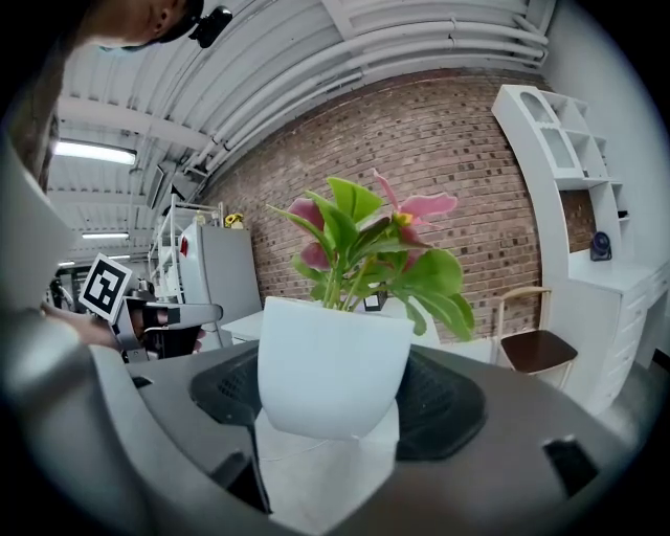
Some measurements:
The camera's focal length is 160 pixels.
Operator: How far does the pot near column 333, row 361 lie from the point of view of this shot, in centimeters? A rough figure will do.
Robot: 6 cm
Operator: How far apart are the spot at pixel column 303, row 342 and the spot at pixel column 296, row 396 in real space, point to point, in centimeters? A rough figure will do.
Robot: 3 cm
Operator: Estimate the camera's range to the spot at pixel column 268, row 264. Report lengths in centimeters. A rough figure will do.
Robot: 145 cm
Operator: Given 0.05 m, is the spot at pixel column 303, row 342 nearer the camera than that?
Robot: no
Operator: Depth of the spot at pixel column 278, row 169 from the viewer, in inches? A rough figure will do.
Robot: 53 in
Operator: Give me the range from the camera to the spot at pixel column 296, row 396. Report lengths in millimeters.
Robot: 60 mm
